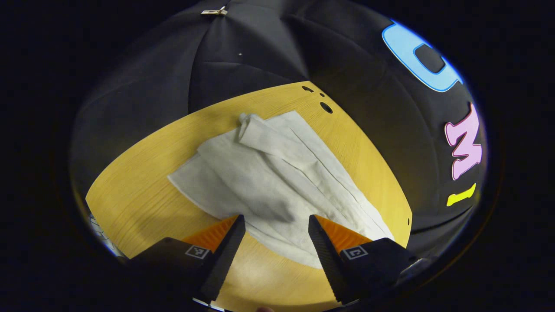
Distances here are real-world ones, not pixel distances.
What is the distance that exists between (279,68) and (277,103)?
312mm

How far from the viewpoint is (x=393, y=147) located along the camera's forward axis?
0.46m

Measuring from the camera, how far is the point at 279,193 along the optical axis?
0.577 ft

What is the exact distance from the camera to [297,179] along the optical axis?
19.9 centimetres

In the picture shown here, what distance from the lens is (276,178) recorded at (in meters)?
0.19

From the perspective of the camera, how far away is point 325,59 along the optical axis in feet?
1.20

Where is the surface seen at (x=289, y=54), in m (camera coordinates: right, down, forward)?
(0.049, -0.455, 0.389)

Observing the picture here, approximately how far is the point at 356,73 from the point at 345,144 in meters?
0.32

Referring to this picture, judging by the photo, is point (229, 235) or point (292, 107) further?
point (292, 107)

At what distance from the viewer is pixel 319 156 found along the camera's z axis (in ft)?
0.84

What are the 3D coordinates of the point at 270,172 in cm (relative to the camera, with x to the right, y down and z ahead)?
(-0.9, 2.2, 19.1)

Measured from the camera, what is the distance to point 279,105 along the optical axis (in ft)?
0.96

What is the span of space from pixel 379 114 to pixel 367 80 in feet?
0.52

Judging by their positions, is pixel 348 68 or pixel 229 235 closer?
pixel 229 235

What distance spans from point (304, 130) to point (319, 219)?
0.21 metres

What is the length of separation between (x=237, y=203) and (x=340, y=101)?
0.57 m

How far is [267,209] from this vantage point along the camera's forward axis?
16.1 cm

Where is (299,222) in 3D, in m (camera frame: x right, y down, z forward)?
(0.030, 0.098, 0.167)

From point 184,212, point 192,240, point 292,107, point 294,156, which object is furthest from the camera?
point 292,107

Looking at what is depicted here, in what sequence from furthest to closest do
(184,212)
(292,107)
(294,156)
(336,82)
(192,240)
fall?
1. (336,82)
2. (292,107)
3. (294,156)
4. (184,212)
5. (192,240)

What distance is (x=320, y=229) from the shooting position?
0.10 metres

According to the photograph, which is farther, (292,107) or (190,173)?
(292,107)

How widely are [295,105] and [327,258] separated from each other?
13.76 inches
